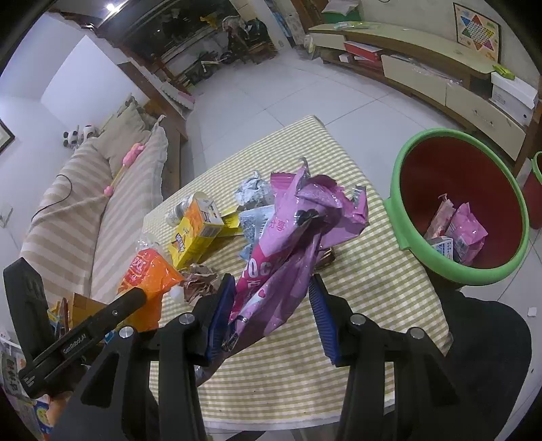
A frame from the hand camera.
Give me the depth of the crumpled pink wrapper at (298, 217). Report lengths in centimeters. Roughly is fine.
9
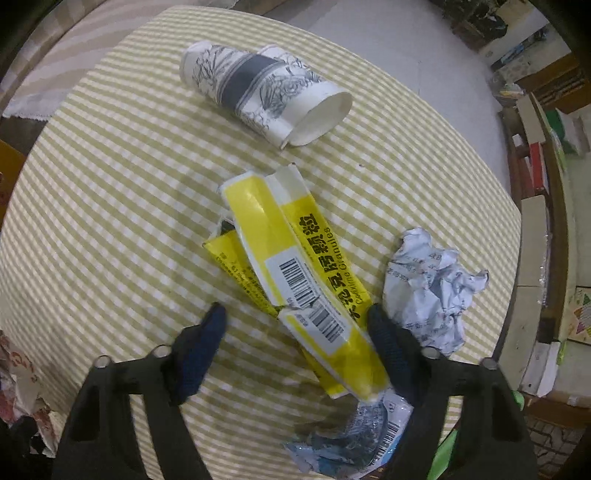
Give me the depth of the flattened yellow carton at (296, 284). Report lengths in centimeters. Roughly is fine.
8
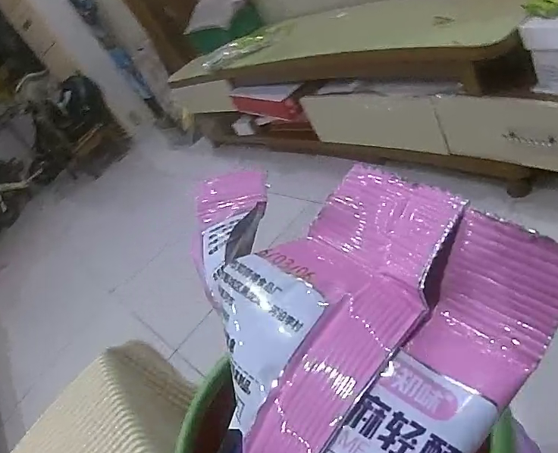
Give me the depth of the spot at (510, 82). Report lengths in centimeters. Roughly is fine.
90
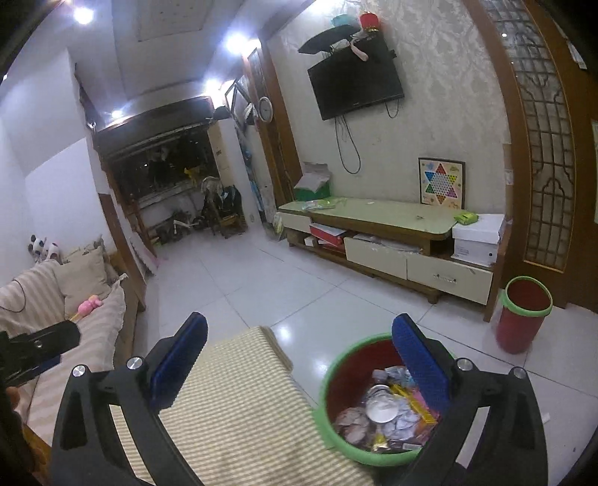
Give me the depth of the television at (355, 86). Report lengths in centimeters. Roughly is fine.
121
